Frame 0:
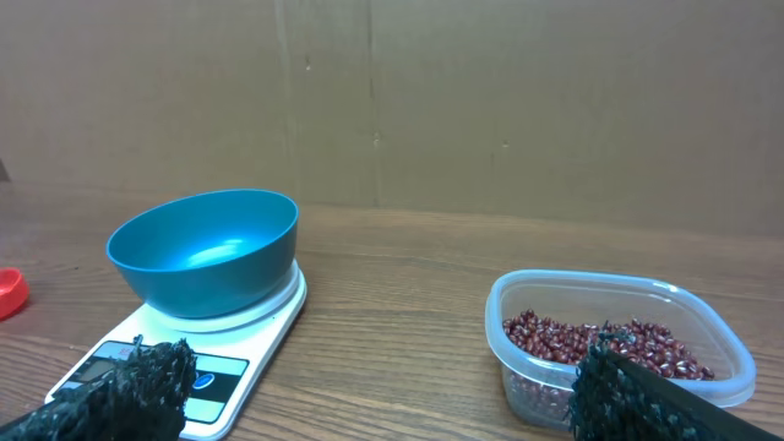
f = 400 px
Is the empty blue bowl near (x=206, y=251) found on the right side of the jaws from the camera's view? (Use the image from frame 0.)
No.

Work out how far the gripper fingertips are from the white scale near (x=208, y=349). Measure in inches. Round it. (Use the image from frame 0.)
12 in.

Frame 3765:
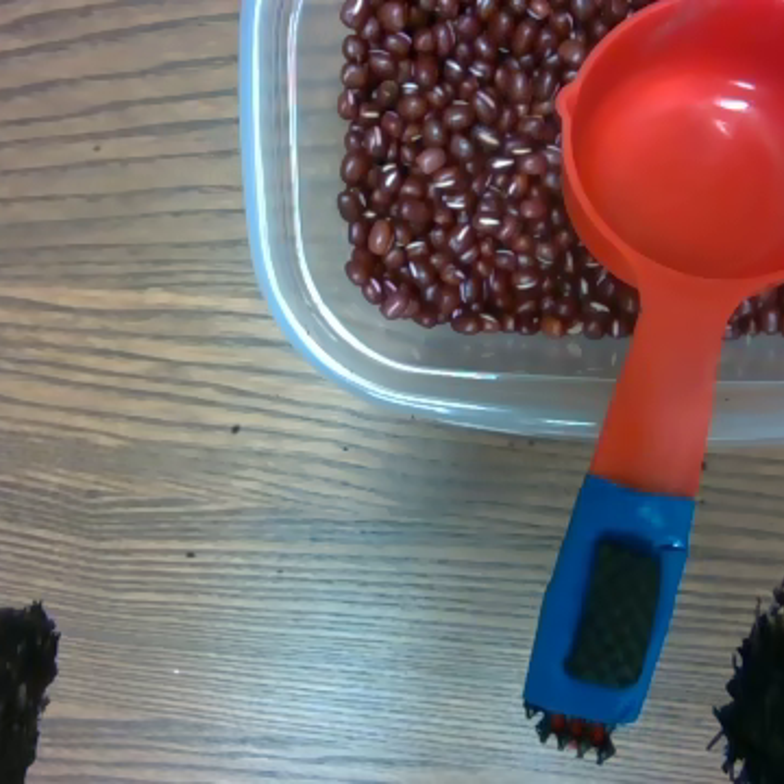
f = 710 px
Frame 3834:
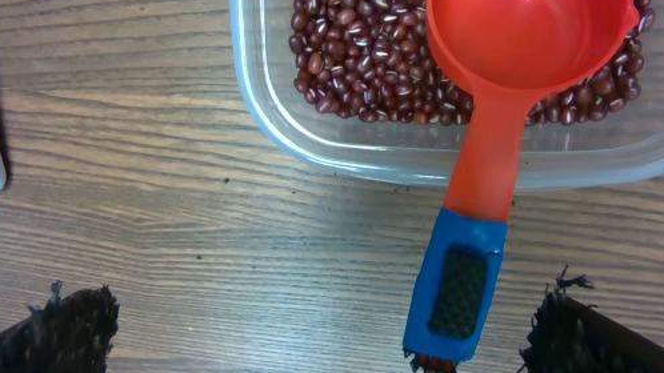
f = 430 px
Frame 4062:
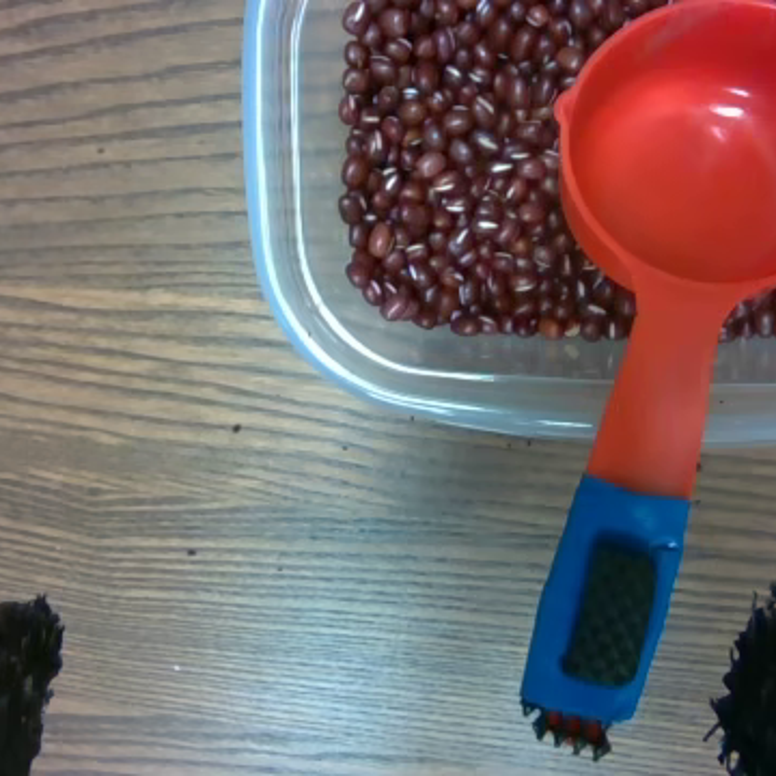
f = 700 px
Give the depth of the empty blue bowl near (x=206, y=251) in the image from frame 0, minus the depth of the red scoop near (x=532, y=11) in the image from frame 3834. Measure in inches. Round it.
11 in.

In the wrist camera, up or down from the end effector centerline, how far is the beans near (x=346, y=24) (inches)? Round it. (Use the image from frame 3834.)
2 in up.

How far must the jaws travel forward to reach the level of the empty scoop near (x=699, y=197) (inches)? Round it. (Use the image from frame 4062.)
3 in.

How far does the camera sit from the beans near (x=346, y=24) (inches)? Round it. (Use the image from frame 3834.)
7 in.

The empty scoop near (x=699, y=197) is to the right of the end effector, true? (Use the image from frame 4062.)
Yes.

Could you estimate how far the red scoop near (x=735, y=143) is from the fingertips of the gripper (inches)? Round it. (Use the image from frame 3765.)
5 in.

